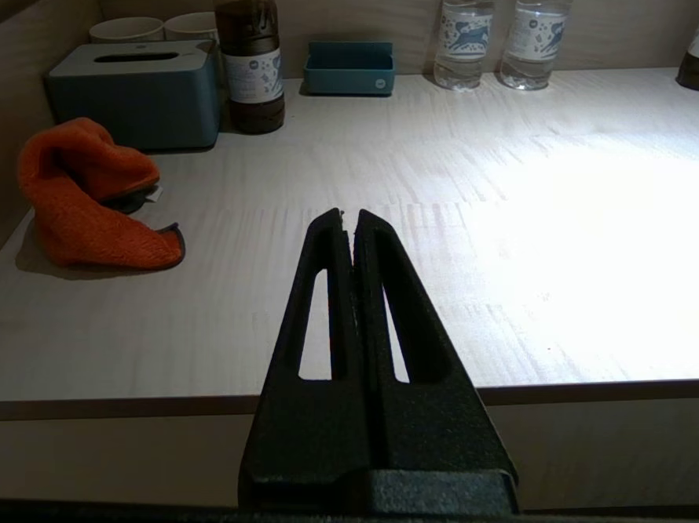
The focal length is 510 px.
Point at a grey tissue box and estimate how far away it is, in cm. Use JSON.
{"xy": [135, 86], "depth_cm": 50.6}
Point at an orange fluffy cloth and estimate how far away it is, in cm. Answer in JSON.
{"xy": [79, 171], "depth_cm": 42.7}
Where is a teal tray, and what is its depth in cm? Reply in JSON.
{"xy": [349, 67], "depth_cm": 68.1}
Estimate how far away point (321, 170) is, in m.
0.519
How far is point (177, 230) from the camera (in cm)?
43.4
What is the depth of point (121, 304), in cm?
37.7
